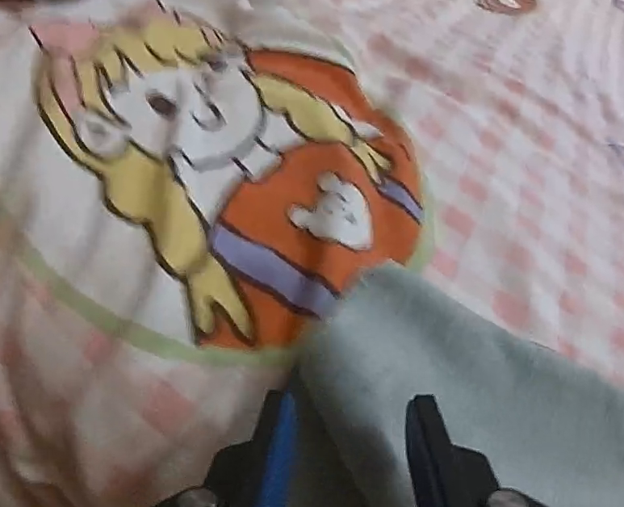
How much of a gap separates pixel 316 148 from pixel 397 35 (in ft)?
0.691

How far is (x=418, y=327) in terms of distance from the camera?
177 millimetres

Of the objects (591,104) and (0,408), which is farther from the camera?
(591,104)

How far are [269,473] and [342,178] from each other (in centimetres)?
16.5

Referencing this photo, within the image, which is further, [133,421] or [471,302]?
[471,302]

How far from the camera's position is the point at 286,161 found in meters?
0.240

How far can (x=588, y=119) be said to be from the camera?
0.425 m

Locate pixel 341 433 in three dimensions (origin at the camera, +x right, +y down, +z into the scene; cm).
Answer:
(0.9, 5.6, 14.6)

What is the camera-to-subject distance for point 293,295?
188 millimetres

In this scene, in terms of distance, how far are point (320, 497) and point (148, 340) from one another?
7.9 cm

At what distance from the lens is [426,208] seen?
0.242m

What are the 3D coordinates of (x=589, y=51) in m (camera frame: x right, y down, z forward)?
(0.385, -0.293, 0.577)

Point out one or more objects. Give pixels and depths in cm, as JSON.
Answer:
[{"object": "pants", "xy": [528, 455], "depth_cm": 15.6}]

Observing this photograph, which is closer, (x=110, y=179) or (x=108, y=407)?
(x=108, y=407)

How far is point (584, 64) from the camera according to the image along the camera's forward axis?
52.6cm

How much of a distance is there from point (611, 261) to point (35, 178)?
12.51 inches

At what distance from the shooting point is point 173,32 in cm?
29.2

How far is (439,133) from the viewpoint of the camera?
0.981ft
